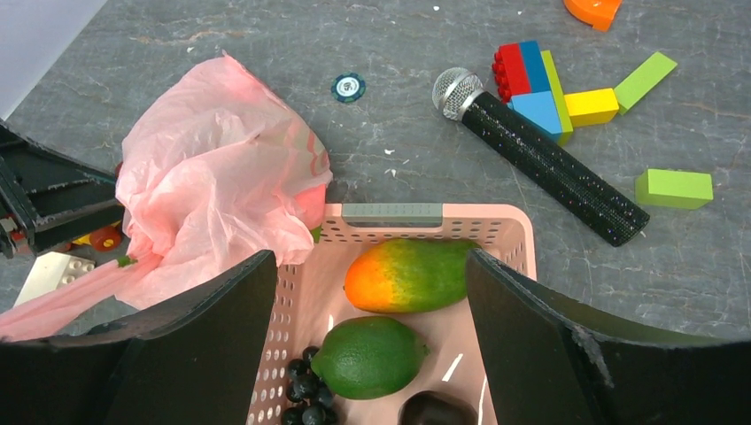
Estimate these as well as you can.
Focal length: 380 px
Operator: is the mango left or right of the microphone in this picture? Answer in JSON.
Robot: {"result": "left"}
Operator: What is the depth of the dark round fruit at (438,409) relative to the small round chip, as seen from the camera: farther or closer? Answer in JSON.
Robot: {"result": "closer"}
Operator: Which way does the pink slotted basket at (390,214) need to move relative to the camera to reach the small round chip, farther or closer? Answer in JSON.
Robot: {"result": "farther"}
